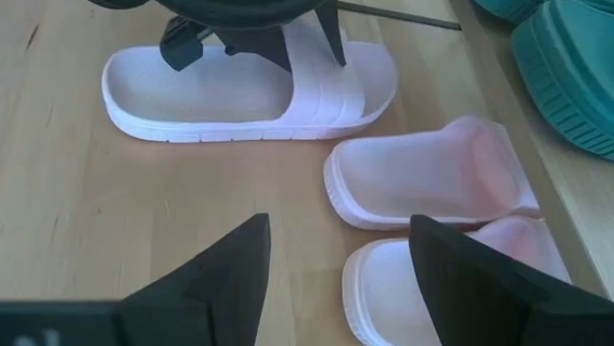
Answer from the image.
slide position in the image ... (x=247, y=92)
the point at (x=119, y=118) depth estimate ... 0.25 m
